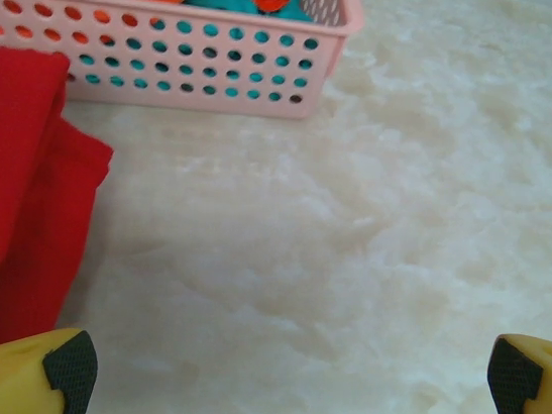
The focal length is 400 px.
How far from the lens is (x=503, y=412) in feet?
0.290

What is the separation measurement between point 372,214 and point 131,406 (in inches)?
6.85

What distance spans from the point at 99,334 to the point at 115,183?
0.298 ft

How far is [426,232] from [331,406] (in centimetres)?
12.6

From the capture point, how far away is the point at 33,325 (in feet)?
0.534

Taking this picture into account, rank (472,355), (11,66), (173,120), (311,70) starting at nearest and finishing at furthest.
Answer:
(11,66) < (472,355) < (311,70) < (173,120)

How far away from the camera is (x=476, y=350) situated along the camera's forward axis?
220mm

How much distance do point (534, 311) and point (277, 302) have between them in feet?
0.529

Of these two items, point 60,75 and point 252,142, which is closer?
point 60,75

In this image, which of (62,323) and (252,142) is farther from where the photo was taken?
(252,142)

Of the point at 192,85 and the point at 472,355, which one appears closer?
the point at 472,355

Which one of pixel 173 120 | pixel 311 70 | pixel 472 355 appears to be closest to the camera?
pixel 472 355

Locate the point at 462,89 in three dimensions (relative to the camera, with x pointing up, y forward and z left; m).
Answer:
(0.105, 0.349, -0.167)

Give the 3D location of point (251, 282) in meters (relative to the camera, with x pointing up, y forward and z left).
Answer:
(-0.042, 0.222, 0.013)

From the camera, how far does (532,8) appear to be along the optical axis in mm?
457

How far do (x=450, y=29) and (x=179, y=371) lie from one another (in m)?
0.404

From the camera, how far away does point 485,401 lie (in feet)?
0.670

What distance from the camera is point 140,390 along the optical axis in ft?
0.607

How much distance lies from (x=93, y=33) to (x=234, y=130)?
103mm

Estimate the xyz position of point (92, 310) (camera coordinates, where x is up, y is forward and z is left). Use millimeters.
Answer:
(-52, 201, 92)

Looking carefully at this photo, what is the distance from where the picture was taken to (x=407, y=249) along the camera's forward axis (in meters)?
0.249

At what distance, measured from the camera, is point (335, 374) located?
202 millimetres

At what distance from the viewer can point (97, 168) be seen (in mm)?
203
